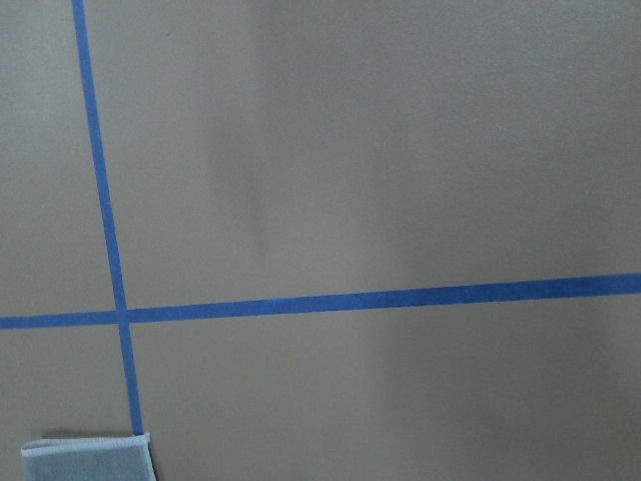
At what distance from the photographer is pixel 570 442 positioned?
0.24m

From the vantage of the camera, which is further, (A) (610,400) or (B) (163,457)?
(B) (163,457)

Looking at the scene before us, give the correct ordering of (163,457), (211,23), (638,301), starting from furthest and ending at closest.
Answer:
(163,457), (211,23), (638,301)

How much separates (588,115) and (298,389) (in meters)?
0.23

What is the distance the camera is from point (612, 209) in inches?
9.01

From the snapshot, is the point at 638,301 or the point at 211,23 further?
the point at 211,23

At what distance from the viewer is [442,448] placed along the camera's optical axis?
0.27 meters

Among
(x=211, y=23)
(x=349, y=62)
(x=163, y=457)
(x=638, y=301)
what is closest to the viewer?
(x=638, y=301)

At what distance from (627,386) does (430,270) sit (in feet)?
0.37

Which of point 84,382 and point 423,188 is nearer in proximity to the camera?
point 423,188

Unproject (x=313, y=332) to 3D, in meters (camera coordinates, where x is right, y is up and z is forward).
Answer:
(-0.004, -0.058, 0.289)

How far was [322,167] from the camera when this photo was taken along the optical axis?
0.924ft

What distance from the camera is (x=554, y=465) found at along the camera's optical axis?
9.67 inches

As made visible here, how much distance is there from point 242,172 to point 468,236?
0.15 meters

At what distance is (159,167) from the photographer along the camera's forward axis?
12.73 inches

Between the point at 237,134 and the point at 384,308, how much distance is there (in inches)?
5.69

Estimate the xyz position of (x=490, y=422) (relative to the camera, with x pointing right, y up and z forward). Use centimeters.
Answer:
(9.4, -10.2, 25.6)

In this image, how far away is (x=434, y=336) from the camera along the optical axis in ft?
0.86

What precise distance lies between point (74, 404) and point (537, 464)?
1.078 ft

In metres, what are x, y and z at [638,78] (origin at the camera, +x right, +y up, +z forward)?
(0.154, 0.077, 0.222)

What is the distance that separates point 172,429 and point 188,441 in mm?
15

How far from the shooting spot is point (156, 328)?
13.02 inches

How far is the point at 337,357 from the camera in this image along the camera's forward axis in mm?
285
